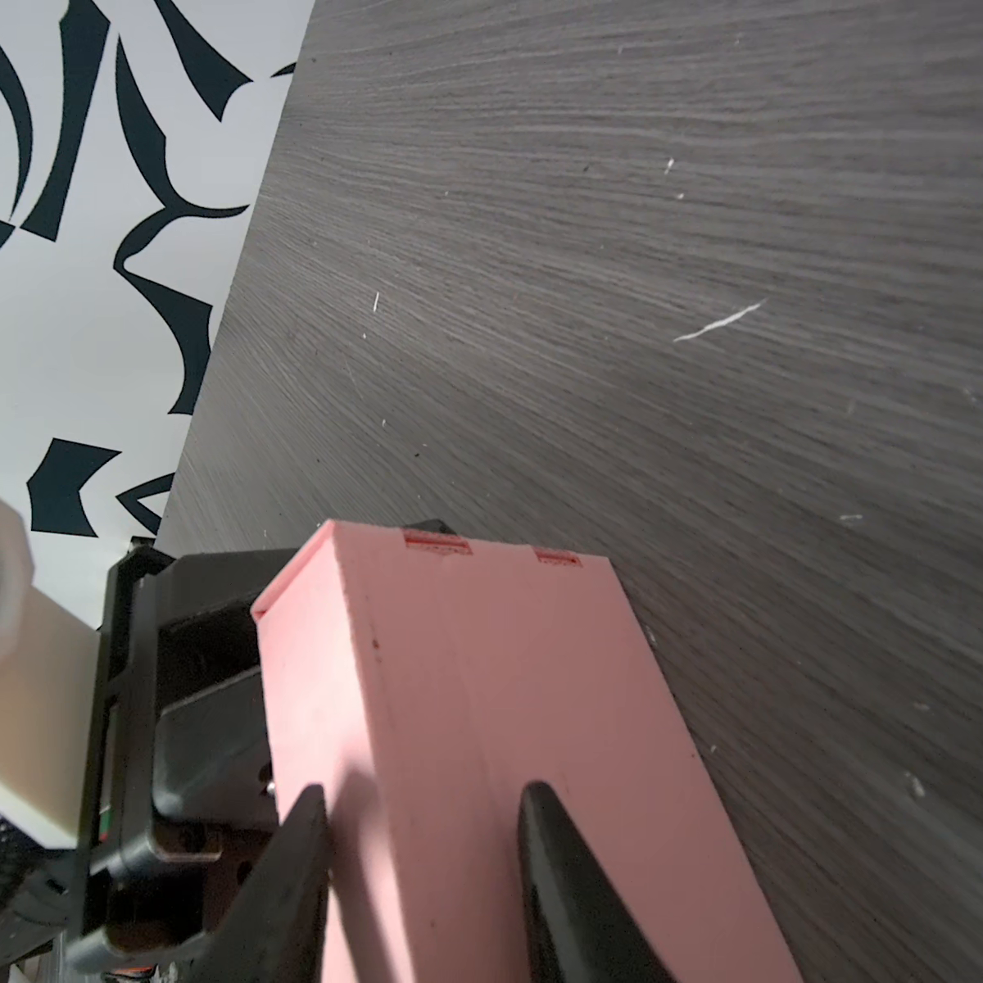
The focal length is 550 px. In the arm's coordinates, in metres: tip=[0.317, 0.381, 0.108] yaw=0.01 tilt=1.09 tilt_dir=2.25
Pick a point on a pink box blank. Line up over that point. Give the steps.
Pink box blank: at (460, 673)
Going straight down, the gripper lands at: (673, 760)
Error right in the image ≈ 0.001 m
Error up in the image ≈ 0.021 m
Image right, in the arm's axes = (cos(yaw), sin(yaw)) = (cos(0.01), sin(0.01)) = (1.000, 0.010)
Image up, in the arm's axes = (-sin(yaw), cos(yaw)) = (-0.010, 1.000)
Move = error right × image right + error up × image up = 0.001 × (1.000, 0.010) + 0.021 × (-0.010, 1.000) = (0.001, 0.021) m
Target = tip + move = (0.317, 0.381) + (0.001, 0.021) = (0.318, 0.402) m
Distance to move = √(0.001² + 0.021²) = 0.021 m
Lined up before moving (within 0.02 m)? 0.021 ≥ 0.02, so no
